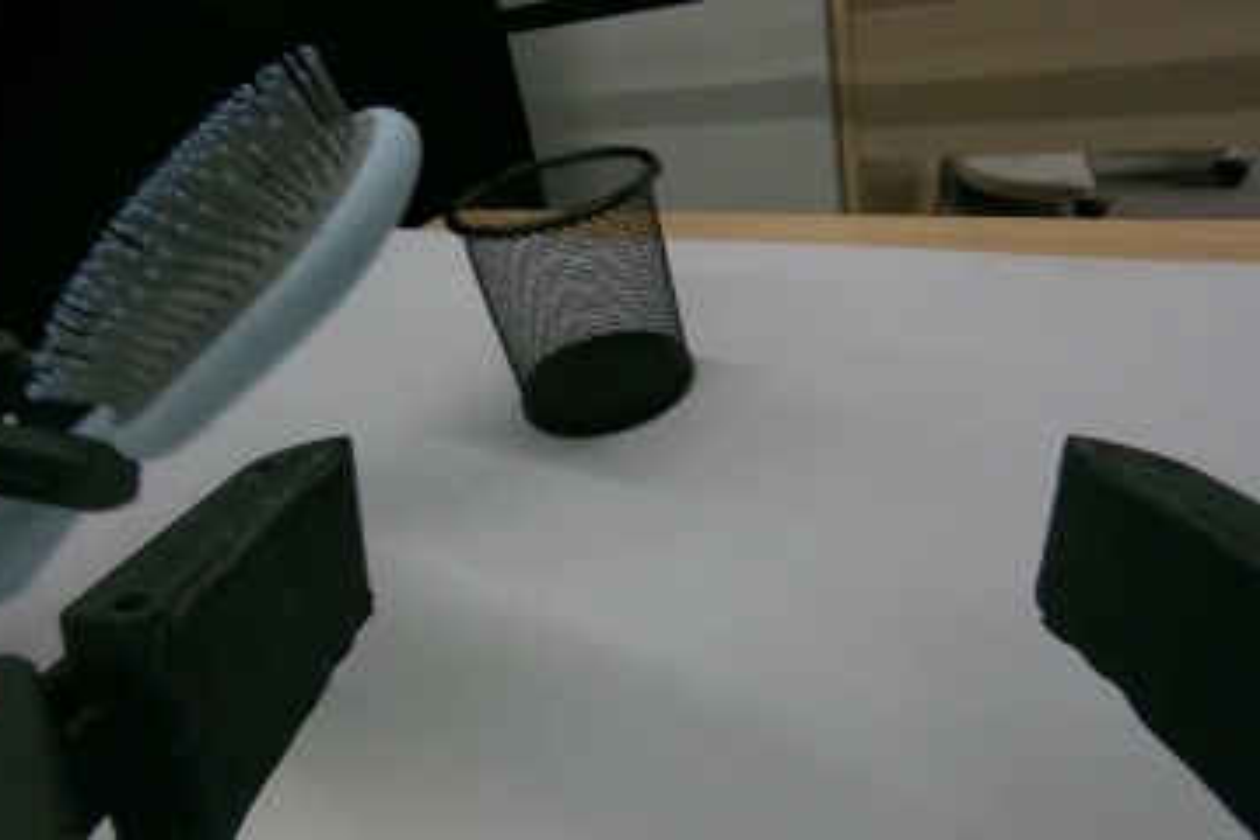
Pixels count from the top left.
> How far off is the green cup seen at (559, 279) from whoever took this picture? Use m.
not found
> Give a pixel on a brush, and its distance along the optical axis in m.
(222, 264), 0.173 metres
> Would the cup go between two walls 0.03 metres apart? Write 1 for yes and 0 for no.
0
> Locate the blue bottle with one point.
not in this picture
